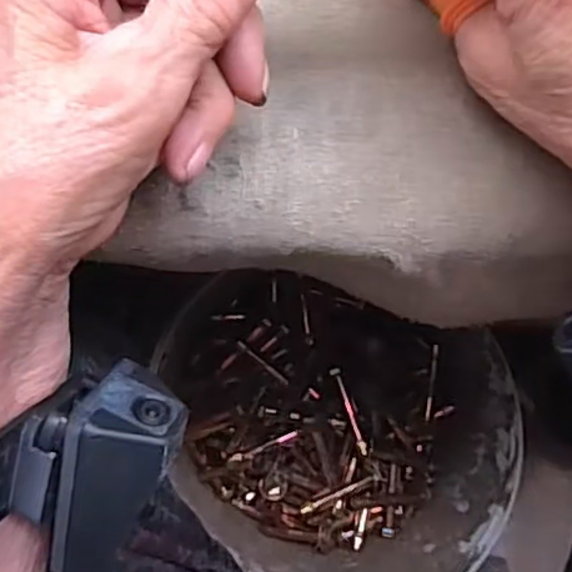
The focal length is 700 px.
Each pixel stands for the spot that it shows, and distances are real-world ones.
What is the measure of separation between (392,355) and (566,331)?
1.033 feet

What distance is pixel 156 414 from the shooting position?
0.665ft

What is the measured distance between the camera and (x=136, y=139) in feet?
0.48

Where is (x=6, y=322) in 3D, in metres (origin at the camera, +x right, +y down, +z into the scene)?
(-0.070, 0.009, 0.171)

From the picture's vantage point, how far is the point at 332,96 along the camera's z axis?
0.691 feet

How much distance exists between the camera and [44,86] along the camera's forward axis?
0.460 ft

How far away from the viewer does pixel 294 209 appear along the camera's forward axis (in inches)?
8.44

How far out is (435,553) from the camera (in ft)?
1.75

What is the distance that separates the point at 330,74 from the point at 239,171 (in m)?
0.04

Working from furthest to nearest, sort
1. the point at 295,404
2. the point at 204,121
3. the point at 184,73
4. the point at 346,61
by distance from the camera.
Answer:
the point at 295,404
the point at 346,61
the point at 204,121
the point at 184,73

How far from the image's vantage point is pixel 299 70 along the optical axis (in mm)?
211

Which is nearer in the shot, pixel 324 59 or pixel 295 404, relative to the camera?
pixel 324 59

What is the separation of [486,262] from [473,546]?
321mm

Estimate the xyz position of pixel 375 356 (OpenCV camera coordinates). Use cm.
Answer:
(6.6, 5.2, 55.6)

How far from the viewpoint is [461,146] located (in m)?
0.21

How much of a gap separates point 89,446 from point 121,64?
0.11 meters

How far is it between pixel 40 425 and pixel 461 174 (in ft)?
0.47

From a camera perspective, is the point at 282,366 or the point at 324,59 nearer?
the point at 324,59

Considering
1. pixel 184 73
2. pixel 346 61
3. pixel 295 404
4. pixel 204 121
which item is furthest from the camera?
pixel 295 404

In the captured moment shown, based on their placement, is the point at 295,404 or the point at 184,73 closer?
the point at 184,73

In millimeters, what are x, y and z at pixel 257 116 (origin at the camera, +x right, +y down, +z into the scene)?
(-9, -51, 209)

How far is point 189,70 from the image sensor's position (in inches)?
5.85

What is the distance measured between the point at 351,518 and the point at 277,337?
0.15m
